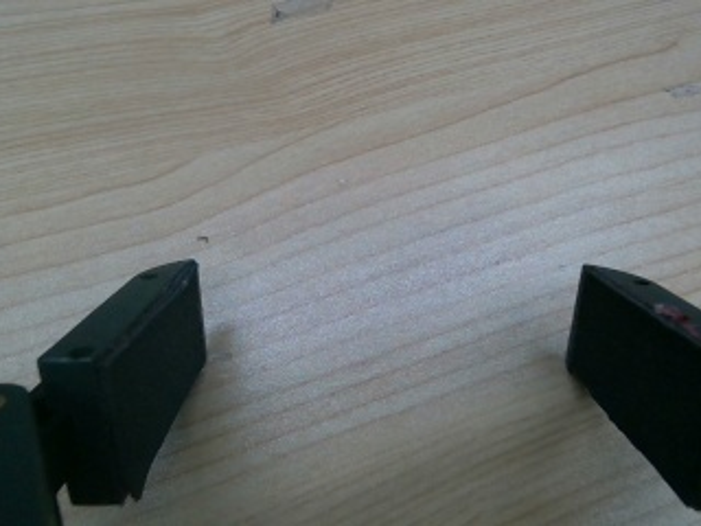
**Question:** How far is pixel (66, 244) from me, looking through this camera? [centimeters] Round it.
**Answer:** The depth is 12 centimeters.

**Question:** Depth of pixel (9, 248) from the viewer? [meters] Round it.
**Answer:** 0.12 meters, roughly.

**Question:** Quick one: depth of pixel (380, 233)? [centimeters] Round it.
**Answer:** 12 centimeters from the camera.

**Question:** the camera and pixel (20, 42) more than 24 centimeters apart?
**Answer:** no

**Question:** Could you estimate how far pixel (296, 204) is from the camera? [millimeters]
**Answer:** Roughly 126 millimeters from the viewpoint.

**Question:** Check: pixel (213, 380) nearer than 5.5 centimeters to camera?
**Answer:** no

